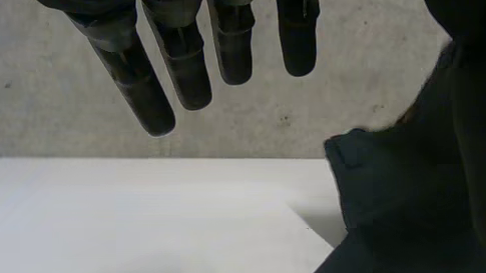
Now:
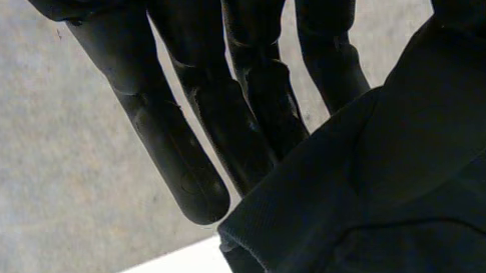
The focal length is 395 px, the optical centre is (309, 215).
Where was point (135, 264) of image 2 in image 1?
out of view
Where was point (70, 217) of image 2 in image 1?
out of view
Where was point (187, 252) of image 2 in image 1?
[29, 163]
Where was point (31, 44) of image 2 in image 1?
out of view
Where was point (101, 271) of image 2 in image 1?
out of view
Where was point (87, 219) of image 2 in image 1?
out of view
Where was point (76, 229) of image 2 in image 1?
out of view
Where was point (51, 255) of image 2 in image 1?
out of view
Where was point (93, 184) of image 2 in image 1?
out of view
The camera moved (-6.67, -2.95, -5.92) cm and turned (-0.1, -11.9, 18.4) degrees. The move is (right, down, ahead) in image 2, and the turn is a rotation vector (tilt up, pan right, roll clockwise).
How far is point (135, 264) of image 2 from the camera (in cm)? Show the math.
In image 1: out of view, so can't triangulate
Estimated depth ≈ 67.9 cm
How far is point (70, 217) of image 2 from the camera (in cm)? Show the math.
In image 1: out of view, so can't triangulate
Estimated depth ≈ 63.0 cm
